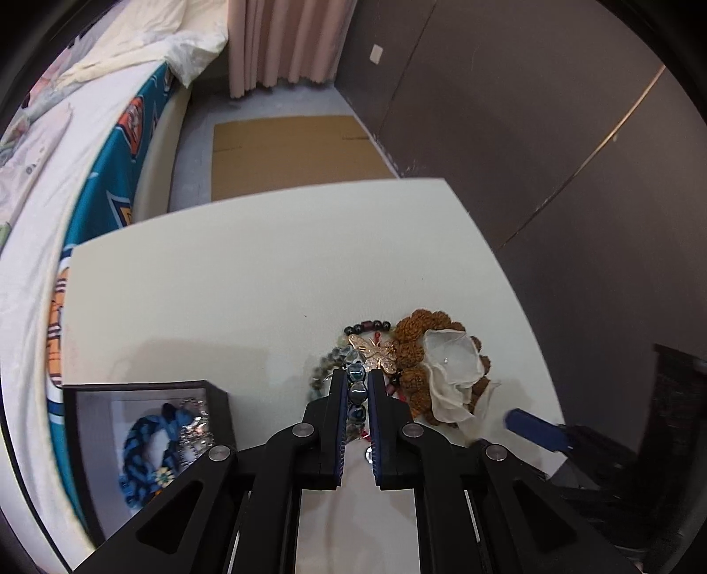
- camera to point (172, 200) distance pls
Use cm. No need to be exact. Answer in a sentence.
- Looking through the camera, point (172, 200) is about 72 cm away.
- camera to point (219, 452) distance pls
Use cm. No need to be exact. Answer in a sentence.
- Looking through the camera, point (219, 452) is about 7 cm away.
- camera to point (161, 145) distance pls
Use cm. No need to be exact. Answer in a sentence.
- Looking through the camera, point (161, 145) is about 49 cm away.
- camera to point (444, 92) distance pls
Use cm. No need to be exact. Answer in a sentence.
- Looking through the camera, point (444, 92) is about 62 cm away.
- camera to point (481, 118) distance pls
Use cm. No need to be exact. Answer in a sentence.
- Looking through the camera, point (481, 118) is about 55 cm away.
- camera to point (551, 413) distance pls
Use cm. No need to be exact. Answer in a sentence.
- Looking through the camera, point (551, 413) is about 21 cm away.
